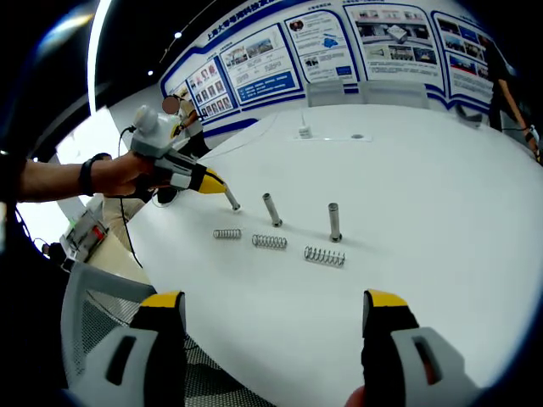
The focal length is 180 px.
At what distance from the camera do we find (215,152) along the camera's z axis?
2.593ft

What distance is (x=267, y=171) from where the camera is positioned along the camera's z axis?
44.4 centimetres

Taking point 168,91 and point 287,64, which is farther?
point 168,91

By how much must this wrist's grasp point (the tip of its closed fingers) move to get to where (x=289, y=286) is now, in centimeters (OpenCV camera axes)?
(1.3, 2.9, 7.3)

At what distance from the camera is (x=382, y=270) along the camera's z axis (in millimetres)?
172

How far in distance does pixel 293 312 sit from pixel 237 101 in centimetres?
315.1

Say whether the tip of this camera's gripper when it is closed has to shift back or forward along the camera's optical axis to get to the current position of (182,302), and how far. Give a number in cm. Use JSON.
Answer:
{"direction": "back", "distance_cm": 5.6}

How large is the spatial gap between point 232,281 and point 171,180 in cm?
17.2

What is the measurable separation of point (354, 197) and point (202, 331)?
0.306 meters

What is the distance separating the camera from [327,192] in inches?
12.21

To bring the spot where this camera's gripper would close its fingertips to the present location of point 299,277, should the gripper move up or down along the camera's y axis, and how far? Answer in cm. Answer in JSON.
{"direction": "down", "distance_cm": 2.0}

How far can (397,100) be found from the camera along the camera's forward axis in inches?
27.06

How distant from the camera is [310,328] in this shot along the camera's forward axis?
15.2cm

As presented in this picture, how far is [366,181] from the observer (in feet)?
0.985

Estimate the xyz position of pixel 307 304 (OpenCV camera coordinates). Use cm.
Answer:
(3.6, 10.4, 17.4)

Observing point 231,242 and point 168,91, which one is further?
point 168,91

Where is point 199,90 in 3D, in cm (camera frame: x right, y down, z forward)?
(-149.6, -238.5, 273.8)

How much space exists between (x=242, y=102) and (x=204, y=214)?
9.285 feet

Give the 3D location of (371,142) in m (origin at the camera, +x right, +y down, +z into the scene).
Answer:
(0.262, -0.183, 0.412)

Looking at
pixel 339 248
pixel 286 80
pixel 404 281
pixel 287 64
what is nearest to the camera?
pixel 404 281

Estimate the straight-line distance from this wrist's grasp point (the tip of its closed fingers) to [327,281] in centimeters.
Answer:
8.7

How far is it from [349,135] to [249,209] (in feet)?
1.282

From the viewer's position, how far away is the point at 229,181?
474 mm

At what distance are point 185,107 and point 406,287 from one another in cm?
252.2

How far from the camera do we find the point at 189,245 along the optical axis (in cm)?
31.5

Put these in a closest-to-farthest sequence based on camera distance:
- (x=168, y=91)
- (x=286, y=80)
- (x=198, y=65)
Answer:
(x=286, y=80) < (x=198, y=65) < (x=168, y=91)
